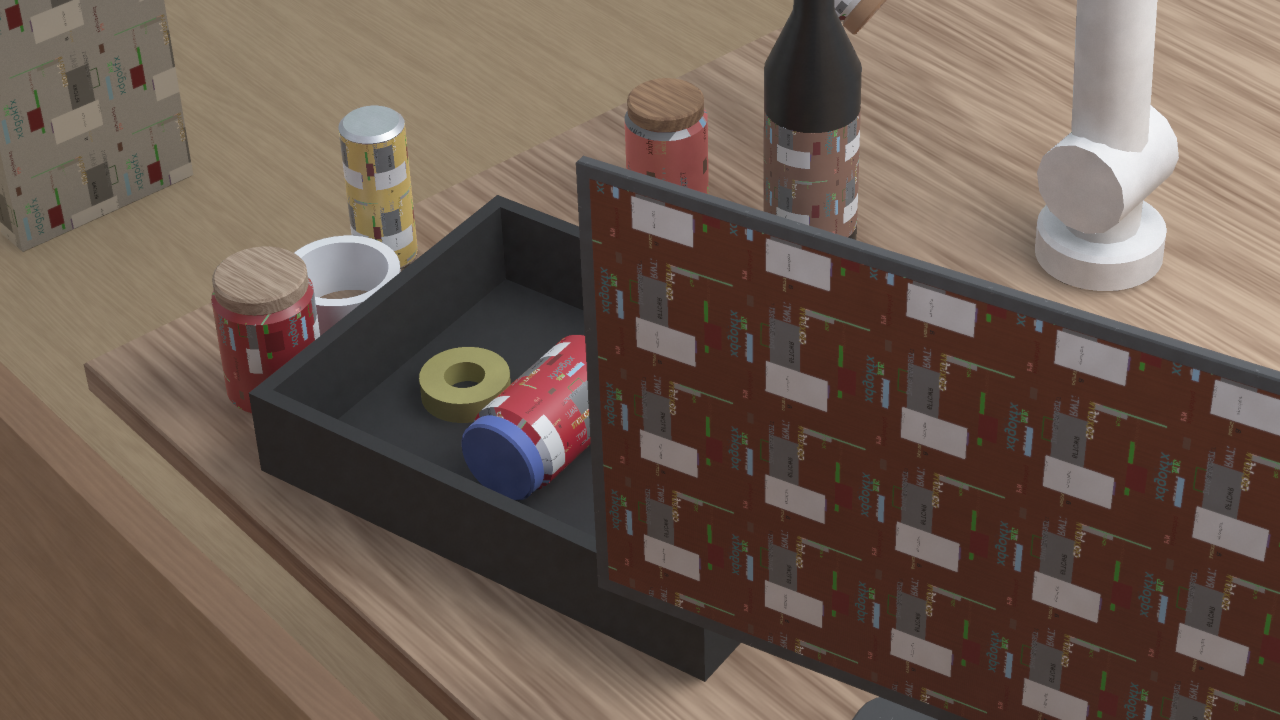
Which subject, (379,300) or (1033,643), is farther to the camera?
(379,300)

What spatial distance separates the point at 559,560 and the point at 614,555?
126mm

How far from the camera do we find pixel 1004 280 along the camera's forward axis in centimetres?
205.5

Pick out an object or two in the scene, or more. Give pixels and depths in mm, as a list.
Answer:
- can (379, 179): 2026 mm
- jar (261, 316): 1884 mm

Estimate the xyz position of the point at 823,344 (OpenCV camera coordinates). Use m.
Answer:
(0.103, -0.009, 1.415)

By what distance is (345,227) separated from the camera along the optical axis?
131.83 inches

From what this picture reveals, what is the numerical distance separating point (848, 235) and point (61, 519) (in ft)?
3.311

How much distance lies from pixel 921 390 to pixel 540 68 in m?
2.309

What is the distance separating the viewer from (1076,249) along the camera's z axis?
202.7 centimetres

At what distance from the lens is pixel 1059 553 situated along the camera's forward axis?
4.630 feet

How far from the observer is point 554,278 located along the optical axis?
2034 mm

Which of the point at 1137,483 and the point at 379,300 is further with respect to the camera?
the point at 379,300

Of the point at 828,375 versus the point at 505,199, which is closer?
the point at 828,375

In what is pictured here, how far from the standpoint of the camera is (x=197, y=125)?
139.82 inches

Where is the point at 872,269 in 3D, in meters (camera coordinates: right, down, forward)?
(0.125, -0.049, 1.365)

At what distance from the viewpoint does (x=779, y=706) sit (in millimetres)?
1693

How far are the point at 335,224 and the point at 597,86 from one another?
472mm

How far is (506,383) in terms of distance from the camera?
1.935 meters
